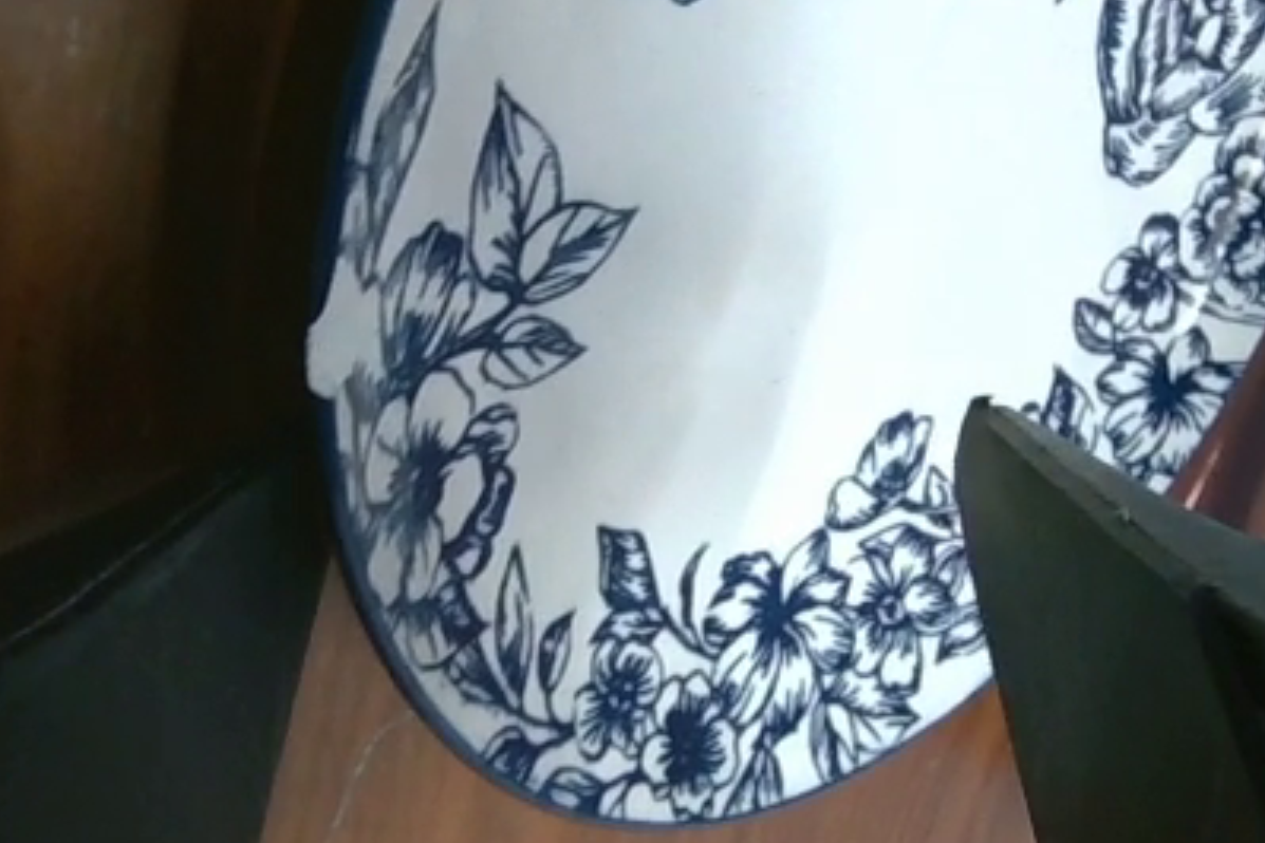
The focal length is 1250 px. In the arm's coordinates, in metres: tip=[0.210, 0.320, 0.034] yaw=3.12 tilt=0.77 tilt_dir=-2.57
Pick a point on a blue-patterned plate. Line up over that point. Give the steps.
Blue-patterned plate: pixel (879, 30)
Spot straight below the gripper: (561, 376)
Offset right in the picture ≈ 0.055 m
Offset up in the picture ≈ 0.035 m
Picture right, in the arm's axes = (cos(yaw), sin(yaw)) = (cos(3.12), sin(3.12)) = (-1.000, 0.022)
Picture up, in the arm's axes = (-sin(yaw), cos(yaw)) = (-0.022, -1.000)
Move = offset right × picture right + offset up × picture up = 0.055 × (-1.000, 0.022) + 0.035 × (-0.022, -1.000) = (-0.056, -0.034) m
Goal = tip + move = (0.210, 0.320) + (-0.056, -0.034) = (0.154, 0.286) m
Length of the move = √((-0.056)² + (-0.034)²) = 0.066 m
Lined up before the move (within 0.02 m)? 0.066 ≥ 0.02, so no
